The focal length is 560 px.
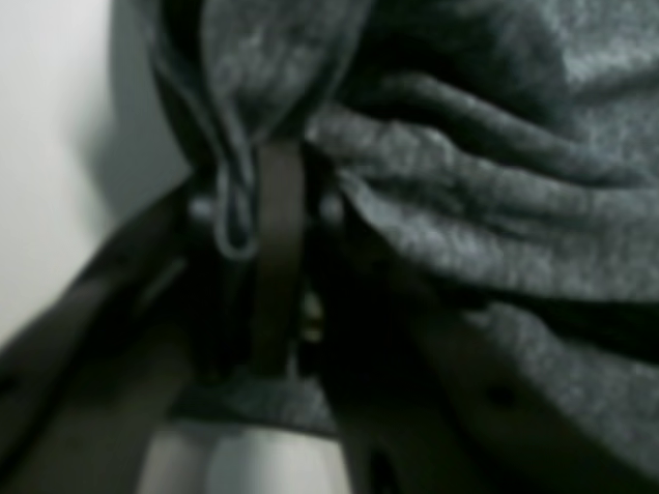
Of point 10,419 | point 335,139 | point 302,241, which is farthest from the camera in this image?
point 335,139

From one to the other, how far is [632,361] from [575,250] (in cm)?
3.7

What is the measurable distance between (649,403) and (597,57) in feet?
0.329

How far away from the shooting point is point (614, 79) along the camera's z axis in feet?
0.588

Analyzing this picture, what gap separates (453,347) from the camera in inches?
2.90

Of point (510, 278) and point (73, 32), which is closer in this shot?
point (73, 32)

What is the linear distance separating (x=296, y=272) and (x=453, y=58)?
0.246 ft

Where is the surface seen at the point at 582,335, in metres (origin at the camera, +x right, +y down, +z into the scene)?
(0.067, 0.023, 0.164)

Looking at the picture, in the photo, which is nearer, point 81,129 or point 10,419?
point 10,419

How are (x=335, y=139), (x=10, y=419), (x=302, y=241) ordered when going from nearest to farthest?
(x=10, y=419), (x=302, y=241), (x=335, y=139)

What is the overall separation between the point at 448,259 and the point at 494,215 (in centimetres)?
1.8

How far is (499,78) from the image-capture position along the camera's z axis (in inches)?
5.79

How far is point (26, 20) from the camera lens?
114 mm

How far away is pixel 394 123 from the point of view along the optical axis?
0.468 ft

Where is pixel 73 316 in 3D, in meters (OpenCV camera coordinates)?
(-0.033, 0.009, 0.070)

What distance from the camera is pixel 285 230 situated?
0.324 ft

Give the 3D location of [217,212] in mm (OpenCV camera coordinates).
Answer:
(-20, -6, 97)

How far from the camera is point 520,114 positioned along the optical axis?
15.5 centimetres

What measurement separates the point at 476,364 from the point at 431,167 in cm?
7.9

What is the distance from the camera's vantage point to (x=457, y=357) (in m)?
0.072

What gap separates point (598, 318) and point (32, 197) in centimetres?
14.5

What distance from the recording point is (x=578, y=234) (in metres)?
0.157

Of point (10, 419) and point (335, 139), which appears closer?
point (10, 419)
